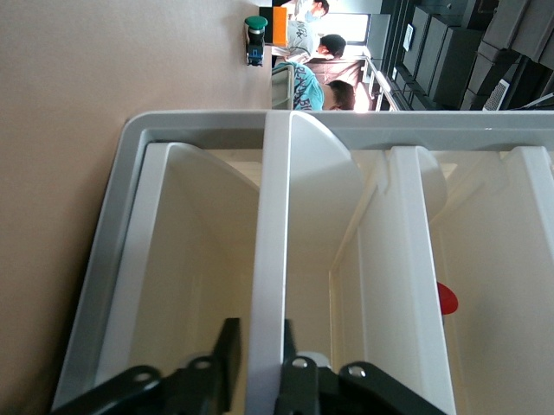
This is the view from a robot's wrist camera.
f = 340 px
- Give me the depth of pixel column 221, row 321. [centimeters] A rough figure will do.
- 32 centimeters
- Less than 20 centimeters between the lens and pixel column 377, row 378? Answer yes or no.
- Yes
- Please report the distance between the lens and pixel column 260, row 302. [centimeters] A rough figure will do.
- 13 centimeters
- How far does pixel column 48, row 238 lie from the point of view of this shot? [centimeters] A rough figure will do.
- 13 centimeters
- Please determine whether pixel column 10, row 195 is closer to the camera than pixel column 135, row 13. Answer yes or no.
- Yes
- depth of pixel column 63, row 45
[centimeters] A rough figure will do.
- 13 centimeters
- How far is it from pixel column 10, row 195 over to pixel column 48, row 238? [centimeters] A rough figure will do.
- 2 centimeters
